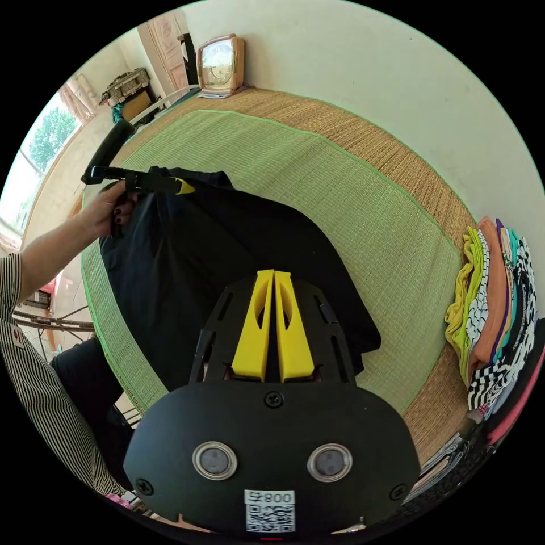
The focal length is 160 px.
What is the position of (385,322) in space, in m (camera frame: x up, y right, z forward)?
(-0.070, 0.175, 0.202)

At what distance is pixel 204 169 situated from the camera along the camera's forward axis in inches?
10.80

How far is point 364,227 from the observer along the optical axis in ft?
0.756

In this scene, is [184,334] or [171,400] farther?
[184,334]

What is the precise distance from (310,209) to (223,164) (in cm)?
20.4

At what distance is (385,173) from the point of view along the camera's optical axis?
24.5 centimetres

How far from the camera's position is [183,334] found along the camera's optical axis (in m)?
0.208

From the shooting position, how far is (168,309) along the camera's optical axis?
8.50 inches

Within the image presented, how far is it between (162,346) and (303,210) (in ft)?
1.039

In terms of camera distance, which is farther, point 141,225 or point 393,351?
point 141,225

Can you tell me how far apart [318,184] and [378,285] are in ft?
0.650

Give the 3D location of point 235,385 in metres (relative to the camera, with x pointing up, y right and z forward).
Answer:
(-0.039, -0.013, 0.048)

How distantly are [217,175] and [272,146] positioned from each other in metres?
0.142

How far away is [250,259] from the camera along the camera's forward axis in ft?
0.713

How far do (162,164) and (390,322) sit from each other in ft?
1.968

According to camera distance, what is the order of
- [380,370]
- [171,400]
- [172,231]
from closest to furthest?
1. [171,400]
2. [380,370]
3. [172,231]

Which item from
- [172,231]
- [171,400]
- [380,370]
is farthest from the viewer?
[172,231]

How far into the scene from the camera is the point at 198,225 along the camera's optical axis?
228 mm

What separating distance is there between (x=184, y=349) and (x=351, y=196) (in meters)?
0.371

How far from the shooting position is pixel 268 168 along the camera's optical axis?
0.261m

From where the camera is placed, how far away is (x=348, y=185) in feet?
0.804

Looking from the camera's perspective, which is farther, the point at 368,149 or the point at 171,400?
the point at 368,149

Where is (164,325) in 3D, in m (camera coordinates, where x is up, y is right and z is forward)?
(-0.076, -0.169, 0.212)
